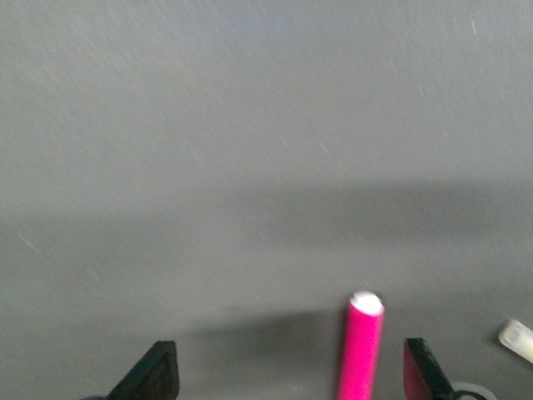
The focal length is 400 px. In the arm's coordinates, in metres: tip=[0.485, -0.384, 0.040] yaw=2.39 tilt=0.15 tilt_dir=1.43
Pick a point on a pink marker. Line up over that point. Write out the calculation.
Pink marker: at (362, 329)
Where the gripper would land: (290, 318)
Gap right in the image ≈ 0.037 m
Gap up in the image ≈ -0.004 m
Image right, in the arm's axes = (cos(yaw), sin(yaw)) = (cos(2.39), sin(2.39)) = (-0.731, 0.683)
Image up, in the arm's axes = (-sin(yaw), cos(yaw)) = (-0.683, -0.731)
Move = gap right · image right + gap up · image up = 0.037 · (-0.731, 0.683) + (-0.004) · (-0.683, -0.731) = (-0.024, 0.028) m
Target = tip + move = (0.485, -0.384) + (-0.024, 0.028) = (0.461, -0.356) m
Distance to move = √((-0.024)² + 0.028²) = 0.037 m
Lined up before the move (within 0.02 m)? 0.037 ≥ 0.02, so no
